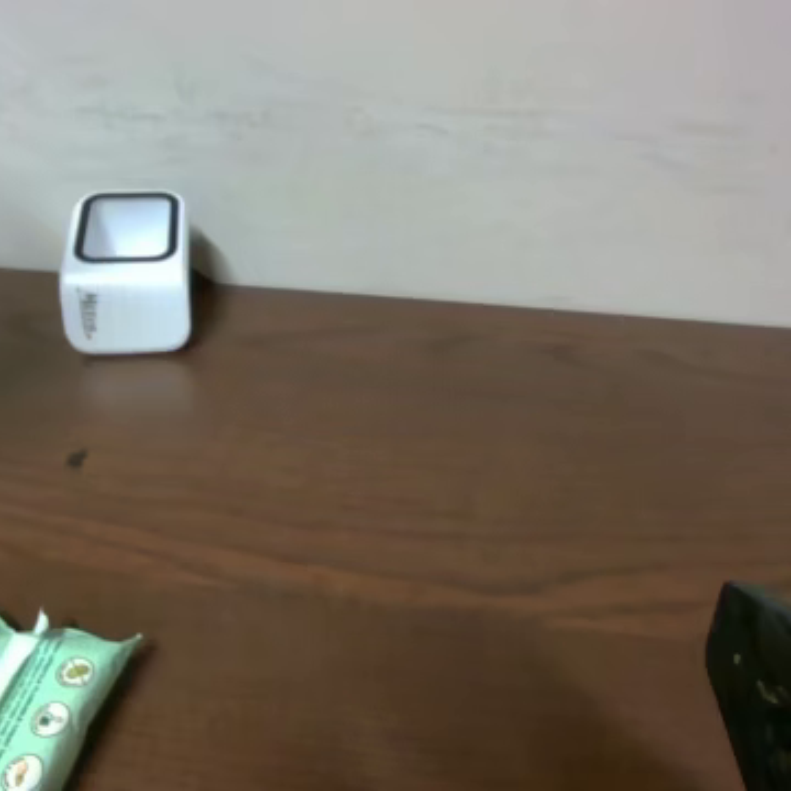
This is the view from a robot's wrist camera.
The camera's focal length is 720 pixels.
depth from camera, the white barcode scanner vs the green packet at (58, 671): farther
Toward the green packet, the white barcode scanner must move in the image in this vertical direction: down.
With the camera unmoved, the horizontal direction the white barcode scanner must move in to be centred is right.
